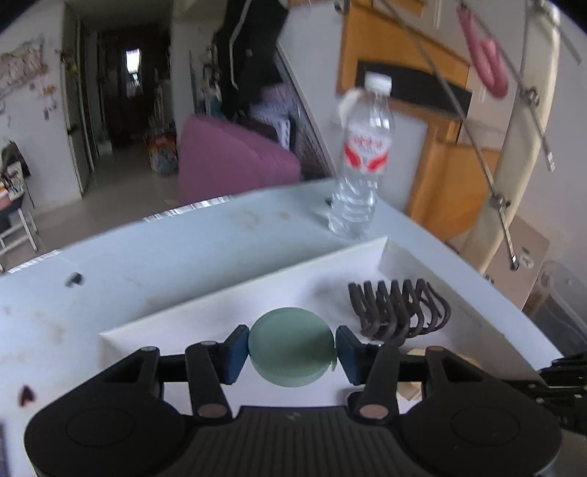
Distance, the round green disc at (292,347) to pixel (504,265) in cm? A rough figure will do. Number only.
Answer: 55
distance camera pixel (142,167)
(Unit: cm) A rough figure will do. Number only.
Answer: 246
